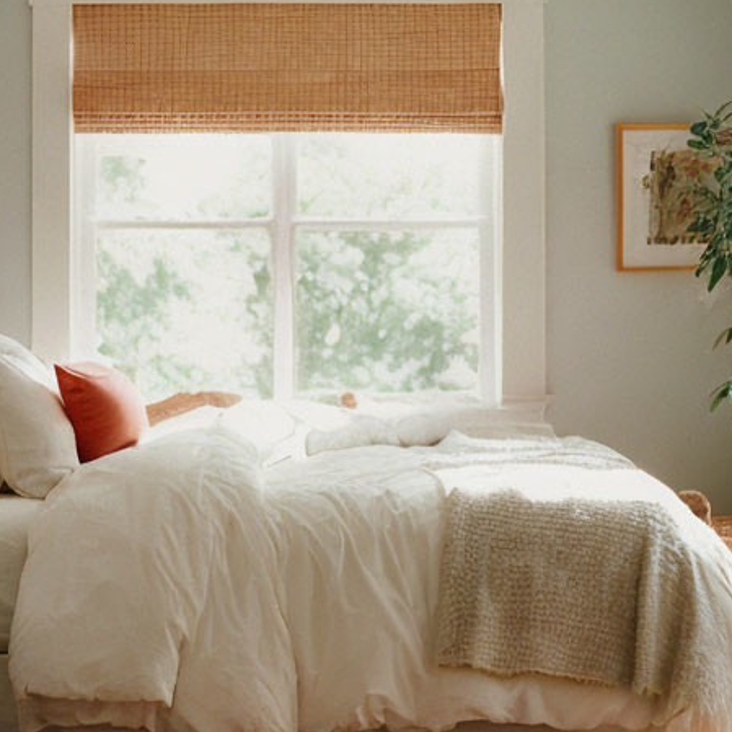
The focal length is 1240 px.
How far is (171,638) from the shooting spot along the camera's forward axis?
2.65 meters

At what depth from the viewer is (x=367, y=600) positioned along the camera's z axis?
2834 millimetres

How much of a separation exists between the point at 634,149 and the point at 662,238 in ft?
1.14

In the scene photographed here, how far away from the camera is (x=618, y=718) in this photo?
114 inches

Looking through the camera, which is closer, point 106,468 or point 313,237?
point 106,468

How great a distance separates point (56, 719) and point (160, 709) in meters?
0.23

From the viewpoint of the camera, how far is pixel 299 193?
15.2ft

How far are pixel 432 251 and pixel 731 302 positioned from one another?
113cm

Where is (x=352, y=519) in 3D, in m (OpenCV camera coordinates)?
(-0.03, 0.35, 2.90)

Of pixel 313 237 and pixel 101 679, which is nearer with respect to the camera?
pixel 101 679

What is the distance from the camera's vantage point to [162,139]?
456 centimetres

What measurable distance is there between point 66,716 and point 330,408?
1797 millimetres

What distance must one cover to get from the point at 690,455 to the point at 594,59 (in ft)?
5.00

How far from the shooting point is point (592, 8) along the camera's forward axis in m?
4.62

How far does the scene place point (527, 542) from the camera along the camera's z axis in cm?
289

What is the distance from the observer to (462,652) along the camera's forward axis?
282cm

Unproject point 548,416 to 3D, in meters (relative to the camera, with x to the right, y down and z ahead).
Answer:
(0.68, 0.19, 4.67)

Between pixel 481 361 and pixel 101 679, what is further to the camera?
pixel 481 361

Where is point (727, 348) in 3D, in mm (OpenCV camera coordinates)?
(1349, -71, 4738)

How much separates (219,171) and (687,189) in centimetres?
173

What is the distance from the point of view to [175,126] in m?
4.46
